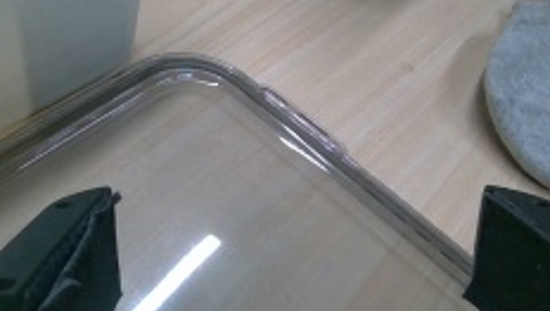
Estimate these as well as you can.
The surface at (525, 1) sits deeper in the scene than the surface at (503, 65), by six centimetres.
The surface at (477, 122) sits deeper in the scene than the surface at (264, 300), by seven centimetres.
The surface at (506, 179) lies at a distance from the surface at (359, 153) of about six centimetres.
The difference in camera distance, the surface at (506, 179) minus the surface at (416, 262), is four centimetres.
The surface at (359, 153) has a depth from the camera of twenty centimetres.
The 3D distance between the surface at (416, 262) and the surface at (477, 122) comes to eight centimetres.
